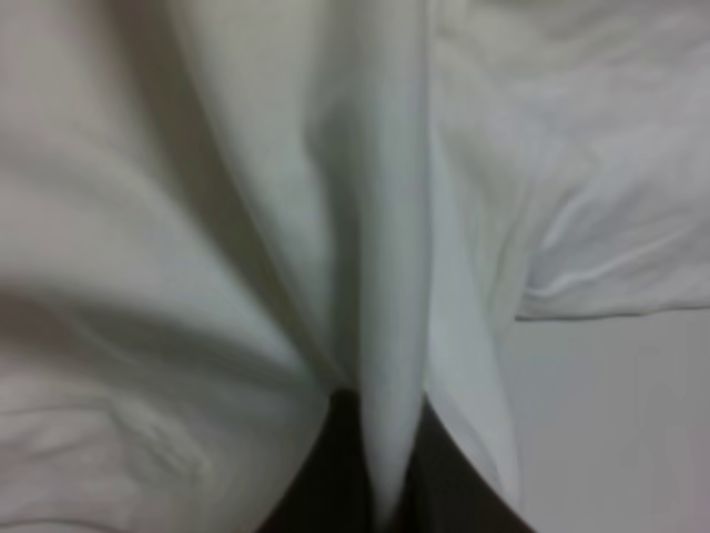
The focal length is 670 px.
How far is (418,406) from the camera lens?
106 mm

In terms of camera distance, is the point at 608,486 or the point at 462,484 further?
the point at 608,486

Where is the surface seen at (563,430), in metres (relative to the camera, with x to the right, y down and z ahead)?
(0.075, 0.057, 0.239)

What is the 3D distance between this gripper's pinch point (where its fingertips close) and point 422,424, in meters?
0.021

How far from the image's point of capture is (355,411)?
0.105 m

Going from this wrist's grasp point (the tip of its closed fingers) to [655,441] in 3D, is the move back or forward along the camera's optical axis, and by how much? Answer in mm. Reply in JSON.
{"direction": "forward", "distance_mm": 138}

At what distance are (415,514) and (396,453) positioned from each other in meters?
0.011

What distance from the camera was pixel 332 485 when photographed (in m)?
0.086

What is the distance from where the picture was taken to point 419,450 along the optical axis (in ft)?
0.309

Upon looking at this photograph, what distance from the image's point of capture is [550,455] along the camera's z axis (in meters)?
0.238

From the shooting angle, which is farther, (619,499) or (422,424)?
(619,499)

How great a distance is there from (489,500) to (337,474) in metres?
0.020

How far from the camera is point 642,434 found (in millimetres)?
255

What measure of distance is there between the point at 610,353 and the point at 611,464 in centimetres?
4.2

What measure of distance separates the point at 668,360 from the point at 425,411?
18.6cm

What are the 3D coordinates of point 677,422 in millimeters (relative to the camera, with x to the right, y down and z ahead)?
(125, 59, 261)

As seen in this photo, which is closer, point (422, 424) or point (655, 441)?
point (422, 424)

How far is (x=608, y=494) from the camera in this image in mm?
251

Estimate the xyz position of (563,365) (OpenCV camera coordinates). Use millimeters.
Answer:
(75, 34, 238)

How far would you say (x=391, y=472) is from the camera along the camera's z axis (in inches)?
3.81

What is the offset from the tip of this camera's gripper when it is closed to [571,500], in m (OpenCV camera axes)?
(0.075, 0.052, 0.124)

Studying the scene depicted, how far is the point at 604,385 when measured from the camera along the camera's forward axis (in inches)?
9.66

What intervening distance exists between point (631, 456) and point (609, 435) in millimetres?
15

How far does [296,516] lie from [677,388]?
8.78 inches
